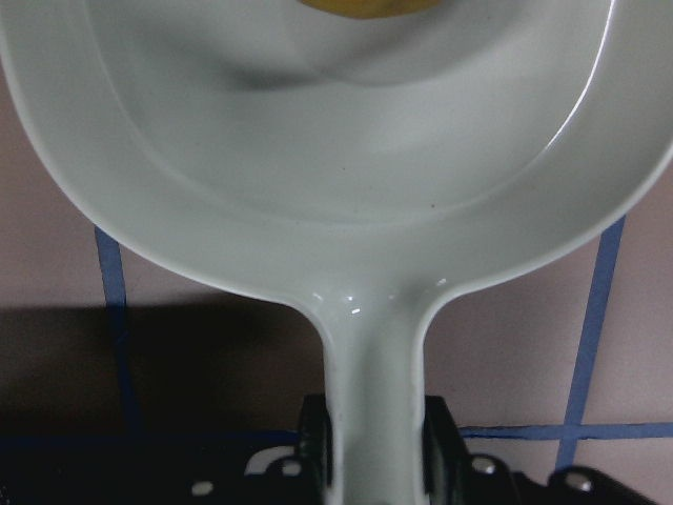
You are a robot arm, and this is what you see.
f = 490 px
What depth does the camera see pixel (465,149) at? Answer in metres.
0.205
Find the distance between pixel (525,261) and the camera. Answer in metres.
0.156
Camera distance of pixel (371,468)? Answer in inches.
5.7
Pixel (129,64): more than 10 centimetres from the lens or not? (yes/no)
yes
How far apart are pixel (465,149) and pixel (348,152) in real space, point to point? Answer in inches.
1.9
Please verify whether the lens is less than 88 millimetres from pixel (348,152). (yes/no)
no
